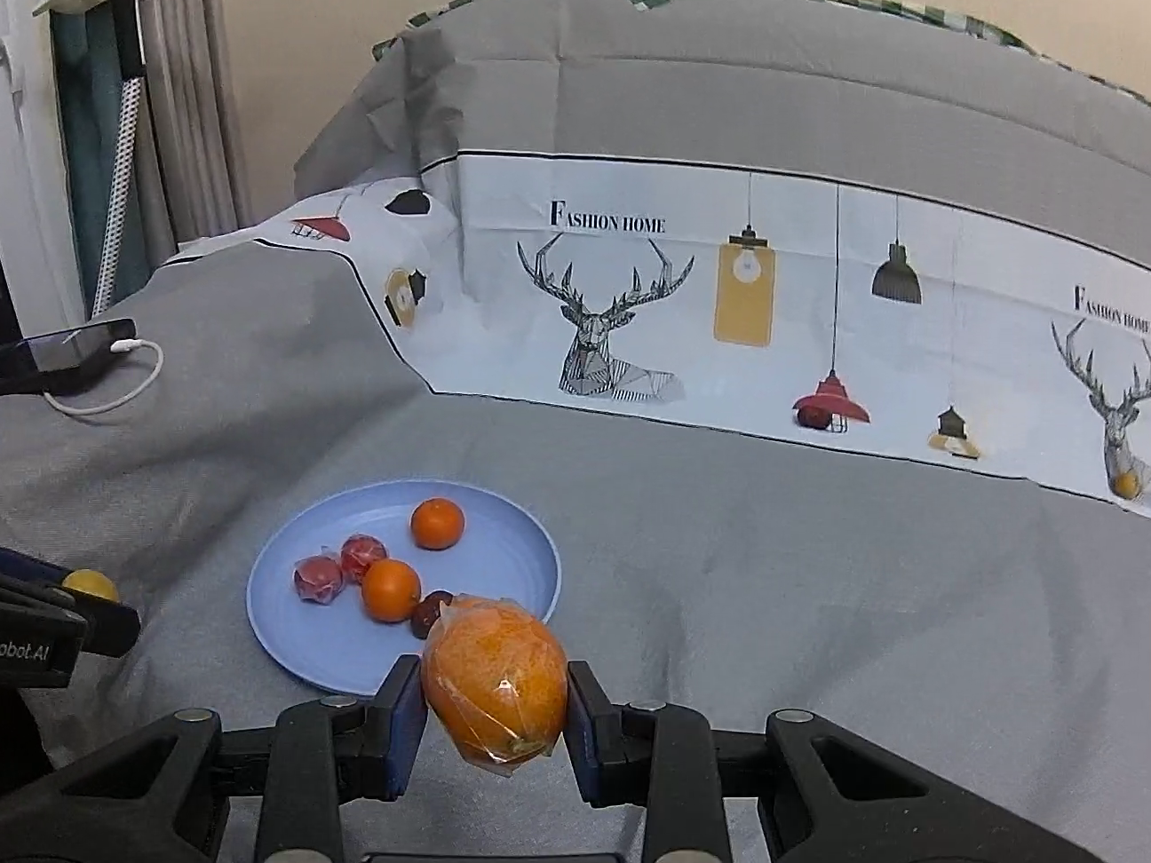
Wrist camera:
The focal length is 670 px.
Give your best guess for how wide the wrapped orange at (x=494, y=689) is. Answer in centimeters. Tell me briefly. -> I'd say 2.9 cm.
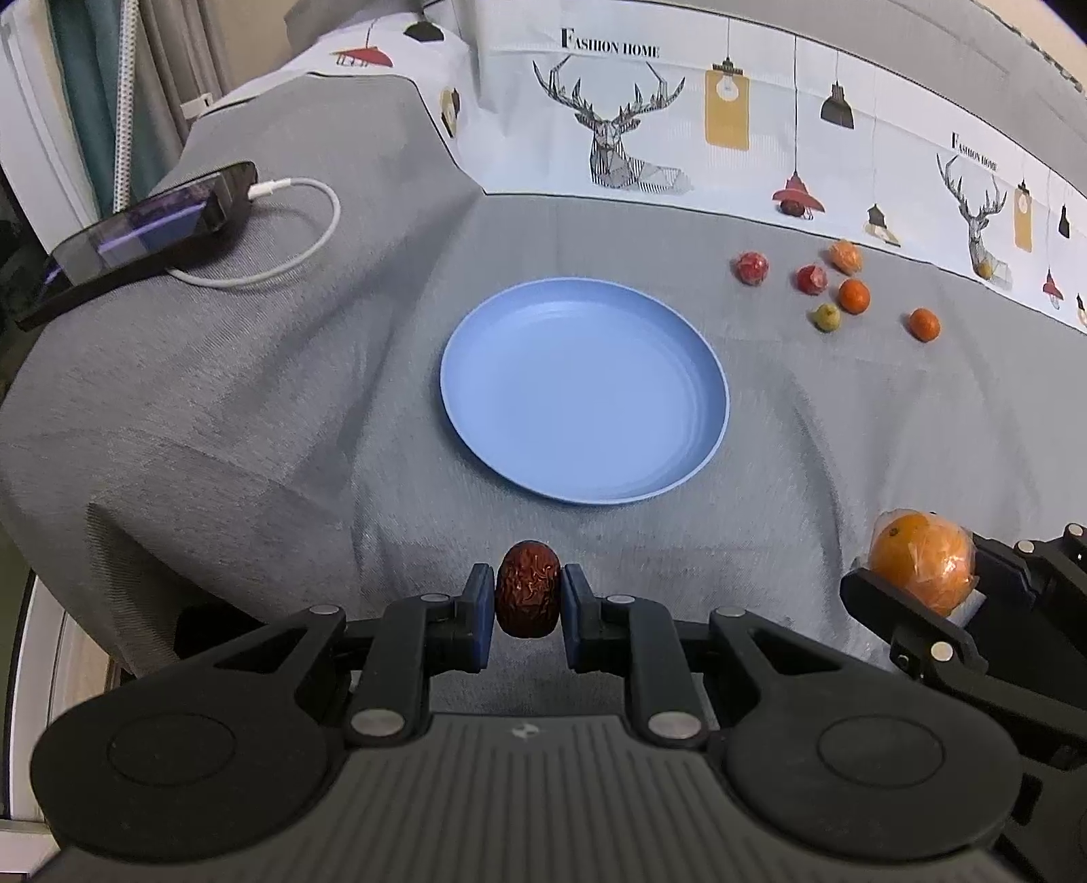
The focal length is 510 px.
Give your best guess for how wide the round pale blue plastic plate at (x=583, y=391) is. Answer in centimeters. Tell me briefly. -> I'd say 20.0 cm.
